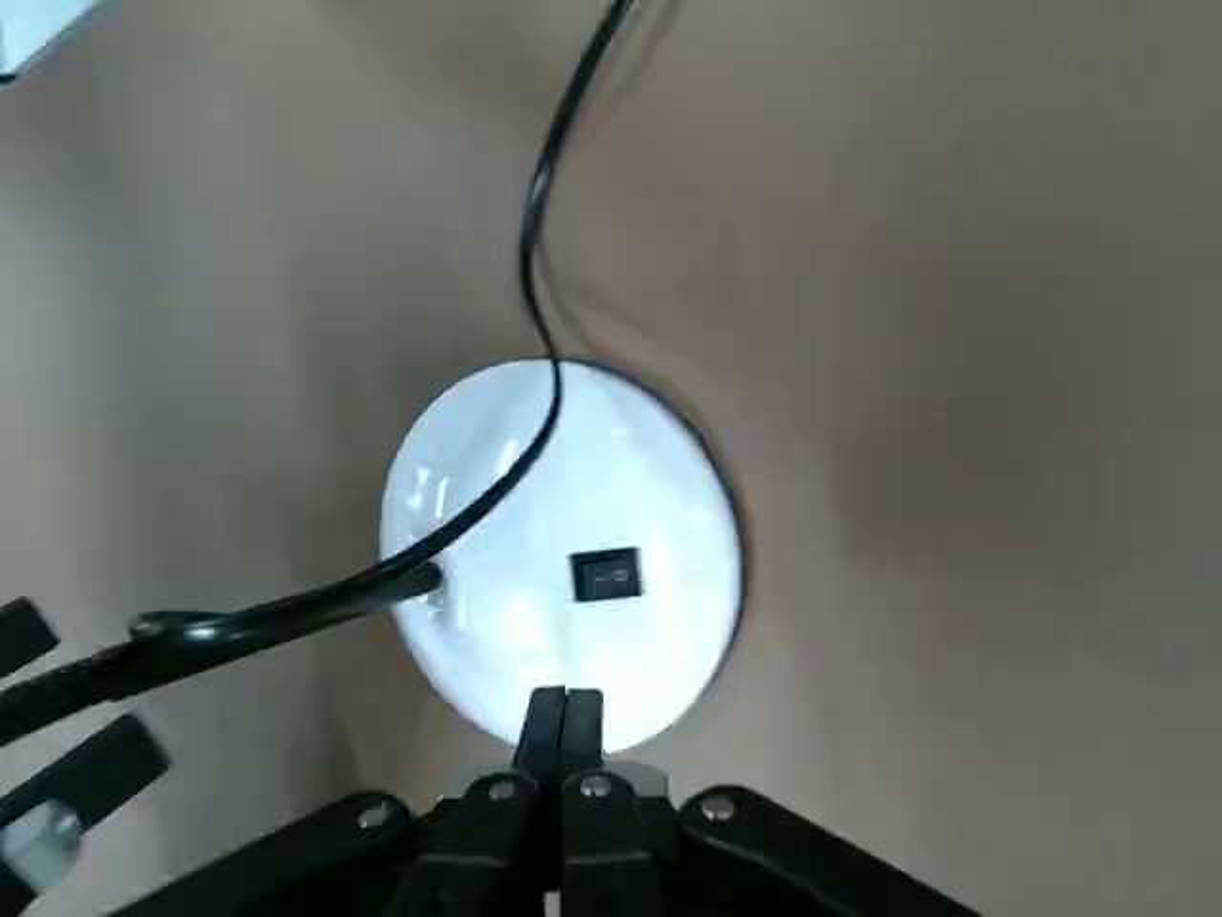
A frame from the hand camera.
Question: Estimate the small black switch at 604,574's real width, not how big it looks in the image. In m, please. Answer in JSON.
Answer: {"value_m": 0.016}

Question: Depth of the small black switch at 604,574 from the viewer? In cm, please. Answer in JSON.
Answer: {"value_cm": 24.5}

